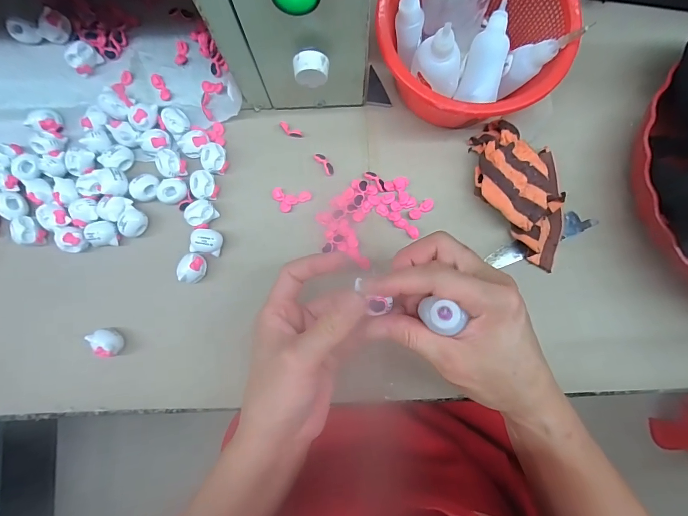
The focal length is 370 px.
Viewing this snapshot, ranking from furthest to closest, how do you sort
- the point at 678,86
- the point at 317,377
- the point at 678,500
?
the point at 678,500, the point at 678,86, the point at 317,377

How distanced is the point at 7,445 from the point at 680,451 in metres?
1.661

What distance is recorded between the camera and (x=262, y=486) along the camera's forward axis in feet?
0.765

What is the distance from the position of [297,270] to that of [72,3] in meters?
0.321

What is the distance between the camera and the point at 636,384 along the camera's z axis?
0.355 meters

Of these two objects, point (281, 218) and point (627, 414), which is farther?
point (627, 414)

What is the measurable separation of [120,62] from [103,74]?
0.020 m

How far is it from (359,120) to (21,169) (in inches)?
11.83

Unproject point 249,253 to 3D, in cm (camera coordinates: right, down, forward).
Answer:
(-8.6, -0.4, 33.4)

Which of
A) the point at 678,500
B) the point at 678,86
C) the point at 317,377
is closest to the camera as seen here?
the point at 317,377

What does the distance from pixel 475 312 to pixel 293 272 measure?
123 millimetres

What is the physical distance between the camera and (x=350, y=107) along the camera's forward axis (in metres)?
0.338

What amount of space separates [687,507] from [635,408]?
0.259m

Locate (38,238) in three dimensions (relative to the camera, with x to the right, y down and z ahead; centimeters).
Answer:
(-26.8, -1.7, 32.2)

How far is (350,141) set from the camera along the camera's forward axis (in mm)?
337

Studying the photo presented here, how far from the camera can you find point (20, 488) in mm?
893

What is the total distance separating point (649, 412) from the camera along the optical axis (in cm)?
98.5

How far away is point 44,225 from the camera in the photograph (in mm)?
315

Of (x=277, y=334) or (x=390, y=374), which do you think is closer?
(x=277, y=334)

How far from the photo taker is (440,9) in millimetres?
286

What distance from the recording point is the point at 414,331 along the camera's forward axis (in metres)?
0.219

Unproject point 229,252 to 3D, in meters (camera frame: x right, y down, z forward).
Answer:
(-0.104, -0.005, 0.331)
